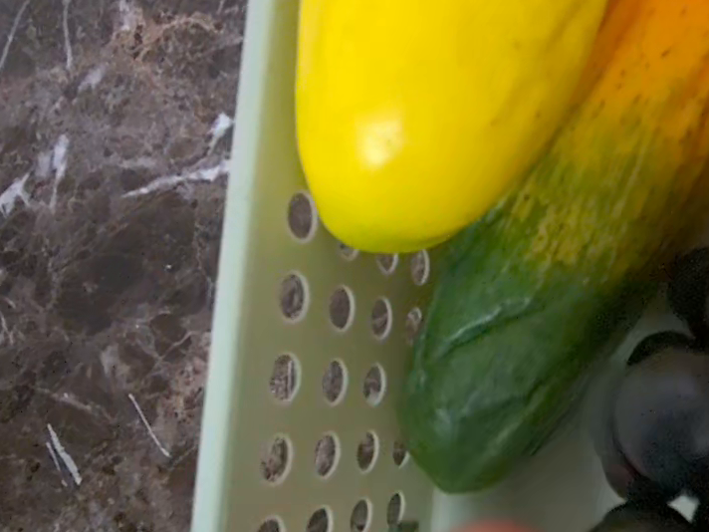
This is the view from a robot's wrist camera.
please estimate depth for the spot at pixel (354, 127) Its depth is about 11.5 cm.
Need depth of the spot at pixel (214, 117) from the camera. It's roughly 25.4 cm from the lens.
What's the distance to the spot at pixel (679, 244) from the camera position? 12.8 cm or so.
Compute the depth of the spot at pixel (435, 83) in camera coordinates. About 11.0 cm from the camera.
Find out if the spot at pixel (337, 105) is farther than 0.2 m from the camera no
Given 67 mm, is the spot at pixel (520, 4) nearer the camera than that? no
